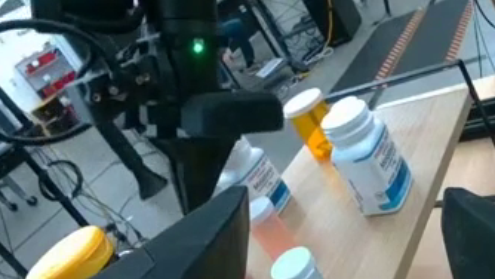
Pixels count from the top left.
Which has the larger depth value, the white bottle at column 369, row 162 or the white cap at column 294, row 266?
The white bottle is farther.
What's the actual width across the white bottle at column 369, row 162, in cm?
Around 4.5cm across.
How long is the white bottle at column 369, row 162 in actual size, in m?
Looks like 0.093m.
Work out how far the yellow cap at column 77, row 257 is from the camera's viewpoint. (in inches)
9.8in or so.
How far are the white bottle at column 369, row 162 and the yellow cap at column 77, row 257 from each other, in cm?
About 20.0cm apart.
